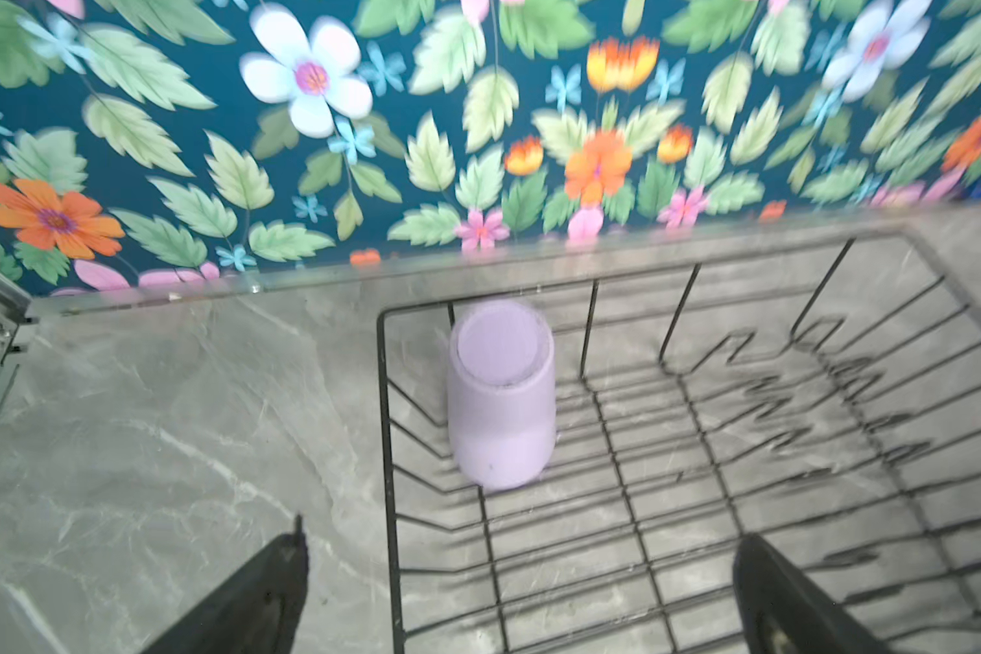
Operator: How big is the gap between the gripper tips and the lilac tumbler?
Robot: 14.6 centimeters.
